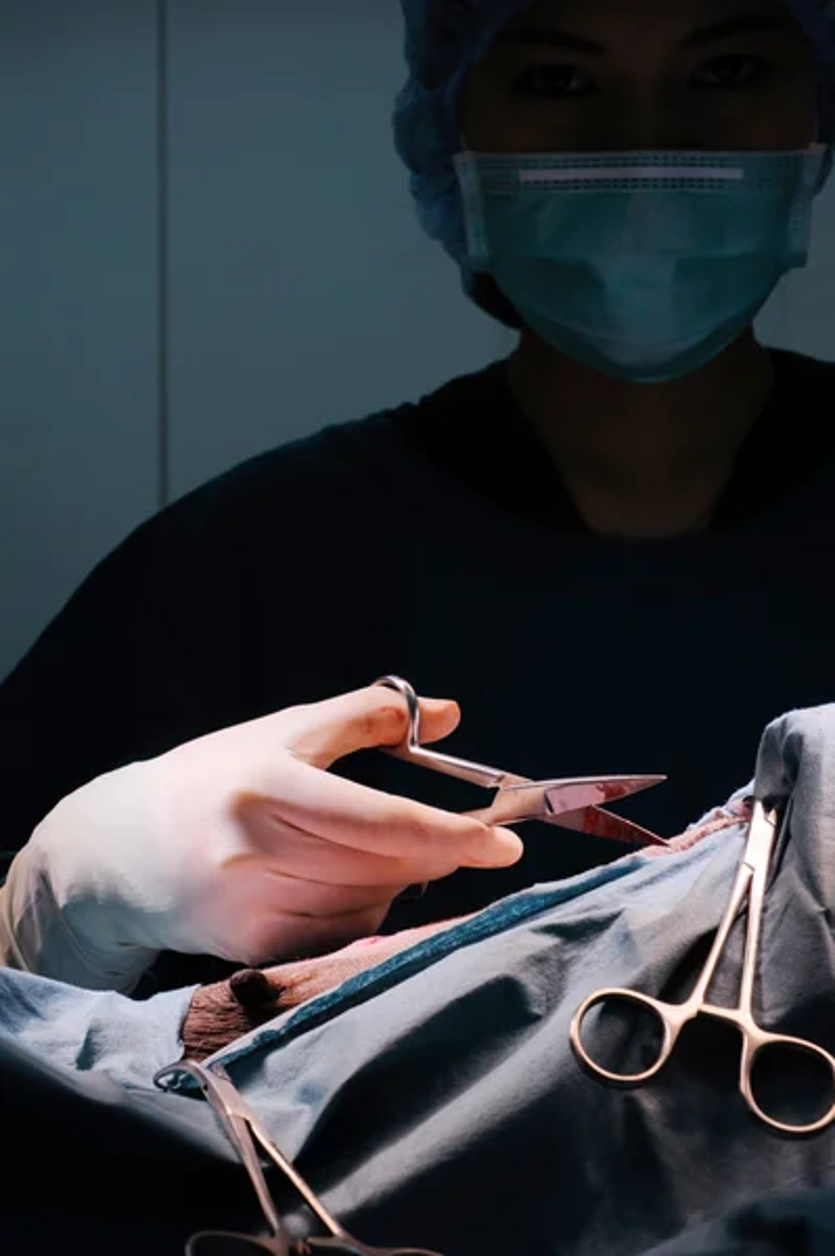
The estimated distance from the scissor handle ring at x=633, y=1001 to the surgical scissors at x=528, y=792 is 0.27 meters.
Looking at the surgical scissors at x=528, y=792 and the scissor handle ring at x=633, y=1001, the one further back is the surgical scissors.
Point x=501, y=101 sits 1.41 meters from the camera.
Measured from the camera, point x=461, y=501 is 1.42 meters away.
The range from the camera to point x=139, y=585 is 1.42 meters.
